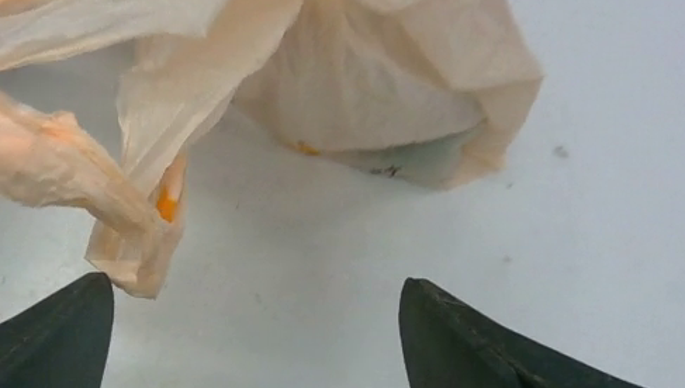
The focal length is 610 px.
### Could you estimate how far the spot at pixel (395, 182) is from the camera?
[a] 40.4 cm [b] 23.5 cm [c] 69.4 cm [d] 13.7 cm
[a]

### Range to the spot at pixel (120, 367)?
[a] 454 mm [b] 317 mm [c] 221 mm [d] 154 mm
[b]

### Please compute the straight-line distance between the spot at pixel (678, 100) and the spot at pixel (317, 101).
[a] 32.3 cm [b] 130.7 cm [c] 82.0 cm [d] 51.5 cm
[a]

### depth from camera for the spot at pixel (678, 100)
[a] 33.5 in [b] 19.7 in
[b]

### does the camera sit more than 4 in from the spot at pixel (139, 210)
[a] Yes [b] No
[a]

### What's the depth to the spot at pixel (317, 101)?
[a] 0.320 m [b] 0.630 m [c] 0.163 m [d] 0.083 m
[a]

